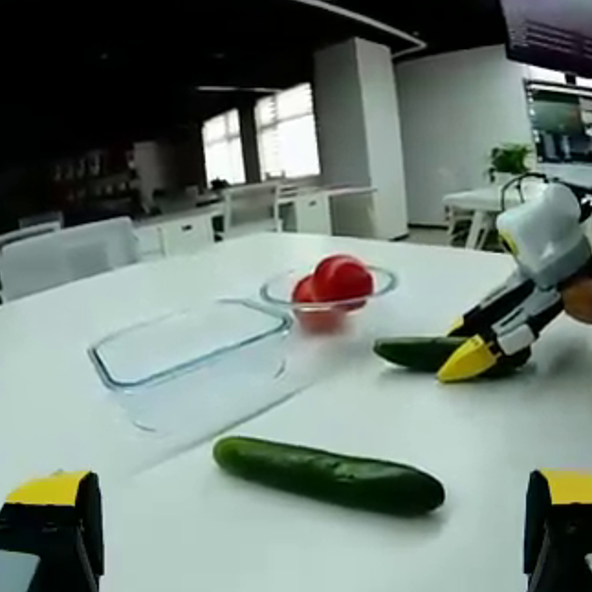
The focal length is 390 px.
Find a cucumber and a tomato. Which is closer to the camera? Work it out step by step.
Cucumber: pixel (358, 482), depth ~ 20.7 cm
Tomato: pixel (341, 279), depth ~ 40.7 cm
Comparison: 20.7 < 40.7
Answer: cucumber
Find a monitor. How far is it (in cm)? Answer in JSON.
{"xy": [578, 19], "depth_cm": 56.3}
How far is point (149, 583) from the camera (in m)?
0.158
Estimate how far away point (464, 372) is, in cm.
32.9
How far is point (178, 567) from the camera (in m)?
0.173
